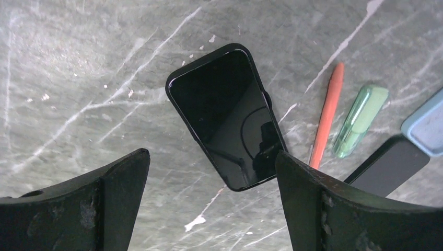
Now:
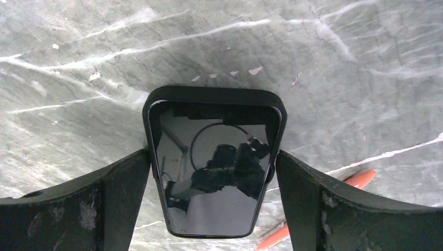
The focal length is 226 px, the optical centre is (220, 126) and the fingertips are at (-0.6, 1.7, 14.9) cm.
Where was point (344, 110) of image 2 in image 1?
[284, 31]
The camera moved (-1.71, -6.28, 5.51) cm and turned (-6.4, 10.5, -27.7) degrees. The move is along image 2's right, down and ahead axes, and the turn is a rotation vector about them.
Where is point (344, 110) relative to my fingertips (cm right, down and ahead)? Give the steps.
Same point in image 1: (284, 31)
Lens distortion: small
Corrected for the turn = (284, 31) rotated by (6.4, -10.5, 27.7) degrees = (286, 38)
Disparity in y = 38 - 110 = -72 px
Pixels from centre = 38 - 126 = -88 px
Depth = (focal length * move down - pixels from centre * move ahead) / disparity = (226 * (-6.28) - (-88) * 5.51) / (-72) = (-1419.28 - (-484.88)) / (-72) = -934.4 / (-72) = 13.0 cm
Right of the camera = (x - centre x) * depth / focal length = (344 - 220) * 13.0 / 226 = 7.1 cm
Down from the camera = (y - centre y) * depth / focal length = (110 - 126) * 13.0 / 226 = -0.9 cm
From the fingertips = (right, down, depth) - fingertips = (7.1, -0.9, 13.0) - (-0.6, 1.7, 14.9) = (7.7, -2.6, -1.9) cm
Would the fingertips close on that exact spot? no
